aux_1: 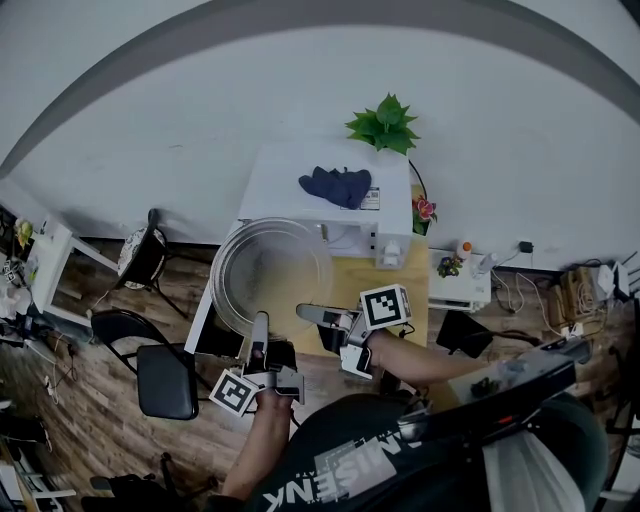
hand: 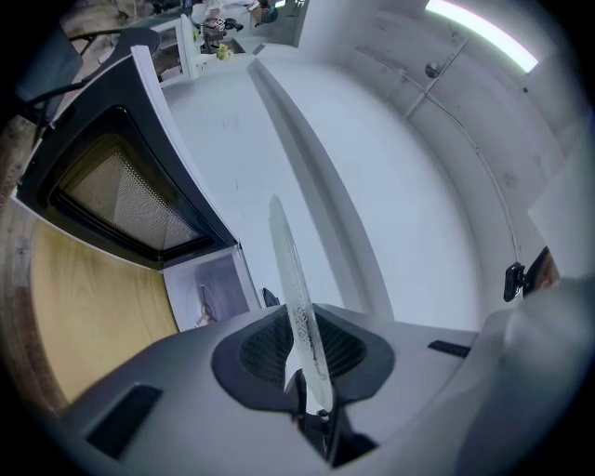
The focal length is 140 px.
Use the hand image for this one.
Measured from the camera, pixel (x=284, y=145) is 865 millimetres away.
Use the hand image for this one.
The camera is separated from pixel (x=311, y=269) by 685 millimetres.
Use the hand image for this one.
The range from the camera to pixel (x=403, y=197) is 735 millimetres.
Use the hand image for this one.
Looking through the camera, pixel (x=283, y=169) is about 808 millimetres away.
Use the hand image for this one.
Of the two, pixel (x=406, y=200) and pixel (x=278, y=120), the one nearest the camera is pixel (x=406, y=200).
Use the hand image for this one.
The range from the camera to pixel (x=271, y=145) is 848 millimetres.
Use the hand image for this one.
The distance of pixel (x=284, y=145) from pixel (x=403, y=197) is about 854 millimetres.
